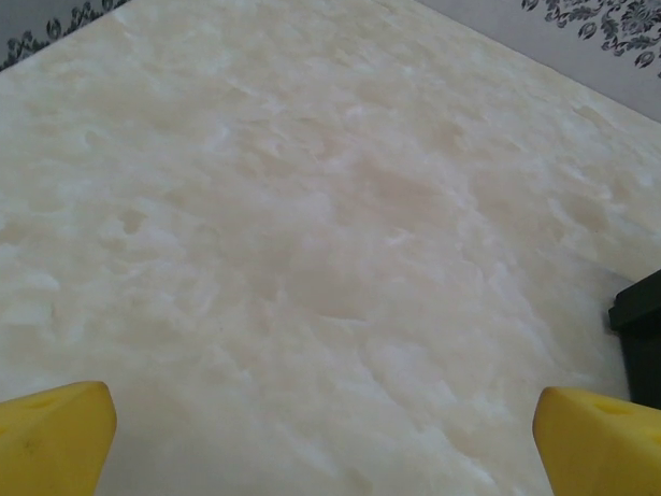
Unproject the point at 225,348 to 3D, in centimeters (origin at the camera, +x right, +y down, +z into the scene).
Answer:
(-4.3, 4.1, 17.2)

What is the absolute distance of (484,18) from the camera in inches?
16.46

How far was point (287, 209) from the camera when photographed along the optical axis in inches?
8.78

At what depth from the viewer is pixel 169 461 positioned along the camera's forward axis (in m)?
0.143

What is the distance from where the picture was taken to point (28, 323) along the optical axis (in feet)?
0.505

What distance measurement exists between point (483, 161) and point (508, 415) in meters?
0.177

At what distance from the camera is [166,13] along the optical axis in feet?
0.956

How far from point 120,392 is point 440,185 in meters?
0.211

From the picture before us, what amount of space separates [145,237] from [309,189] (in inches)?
3.53

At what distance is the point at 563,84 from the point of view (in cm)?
41.4

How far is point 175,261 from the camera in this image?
187 millimetres

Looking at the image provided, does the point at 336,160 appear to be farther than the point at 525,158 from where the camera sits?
No

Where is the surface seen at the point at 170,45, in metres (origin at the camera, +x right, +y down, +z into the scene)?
(-0.104, -0.132, 0.272)

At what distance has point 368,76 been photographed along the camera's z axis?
1.050 ft

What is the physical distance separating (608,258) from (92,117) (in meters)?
0.325

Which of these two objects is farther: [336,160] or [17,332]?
[336,160]

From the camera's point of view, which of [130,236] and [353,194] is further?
[353,194]
